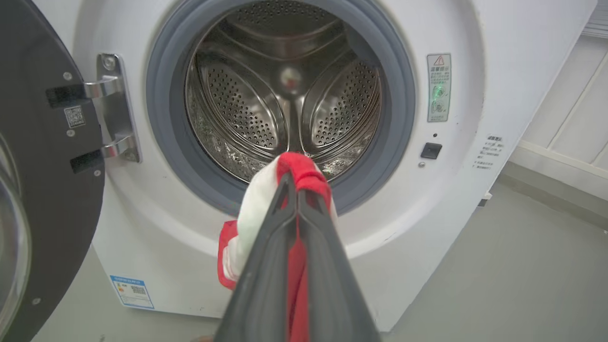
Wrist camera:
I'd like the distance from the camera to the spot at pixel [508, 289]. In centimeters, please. 69.7 cm.
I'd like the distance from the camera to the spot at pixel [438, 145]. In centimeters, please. 31.2 cm.
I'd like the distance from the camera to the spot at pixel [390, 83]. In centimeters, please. 27.4 cm.
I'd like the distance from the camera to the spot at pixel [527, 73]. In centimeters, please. 24.6 cm.
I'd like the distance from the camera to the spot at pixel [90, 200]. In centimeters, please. 27.2 cm.
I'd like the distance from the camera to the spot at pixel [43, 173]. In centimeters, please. 21.9 cm.
